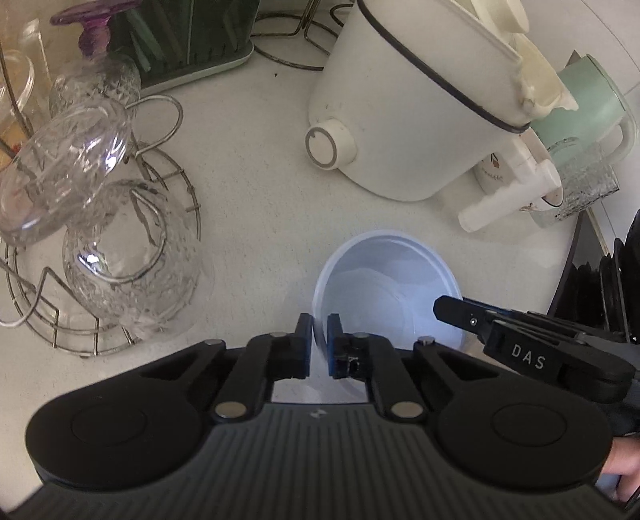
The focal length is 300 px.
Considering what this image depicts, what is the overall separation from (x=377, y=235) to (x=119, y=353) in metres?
0.190

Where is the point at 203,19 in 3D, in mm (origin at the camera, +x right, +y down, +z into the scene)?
(-100, -198, 186)

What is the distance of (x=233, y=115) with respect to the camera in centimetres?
24.5

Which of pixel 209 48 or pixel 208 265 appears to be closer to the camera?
pixel 208 265

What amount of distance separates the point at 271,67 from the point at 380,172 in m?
0.179

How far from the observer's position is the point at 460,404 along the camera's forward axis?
0.058 meters

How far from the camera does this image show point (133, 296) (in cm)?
10.6

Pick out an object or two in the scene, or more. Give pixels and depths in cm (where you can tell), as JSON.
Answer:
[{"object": "wire rack", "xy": [197, 208]}, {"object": "big white cooker", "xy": [404, 100], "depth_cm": 17.0}, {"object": "pale blue bowl", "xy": [384, 280], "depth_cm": 22.7}, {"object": "white counter", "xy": [248, 200], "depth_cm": 22.4}]

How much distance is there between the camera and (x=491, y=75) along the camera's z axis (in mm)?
127

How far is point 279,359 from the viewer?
0.323 feet

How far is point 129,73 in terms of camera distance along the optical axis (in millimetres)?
134

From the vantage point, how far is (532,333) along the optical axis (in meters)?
0.121

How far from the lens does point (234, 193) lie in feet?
0.728

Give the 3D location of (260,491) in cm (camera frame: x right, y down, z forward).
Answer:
(-1.0, 3.9, 3.7)

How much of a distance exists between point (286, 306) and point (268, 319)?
1.6 cm

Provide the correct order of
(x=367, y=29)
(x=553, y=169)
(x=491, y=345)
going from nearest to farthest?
(x=491, y=345)
(x=367, y=29)
(x=553, y=169)

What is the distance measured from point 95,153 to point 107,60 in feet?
0.373

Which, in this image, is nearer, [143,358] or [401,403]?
[401,403]
